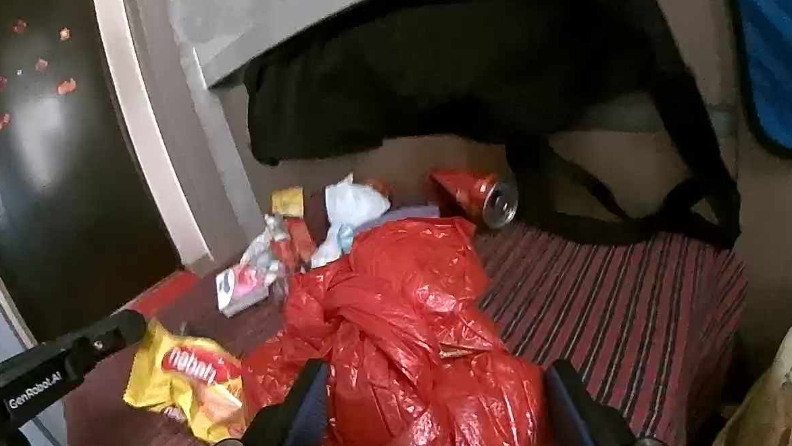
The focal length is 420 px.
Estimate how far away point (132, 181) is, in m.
1.76
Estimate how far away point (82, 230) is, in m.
1.58
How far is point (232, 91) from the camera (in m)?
0.75
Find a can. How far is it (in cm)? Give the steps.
Position in the image: (490, 201)
Edges: (434, 169), (515, 214)
Span in the image = sqrt((515 - 434)**2 + (214 - 169)**2) = 93 px
Real span ~ 9.8 cm
Depth = focal length * real span / span in the image = 420 * 9.8 / 93 = 44.3 cm
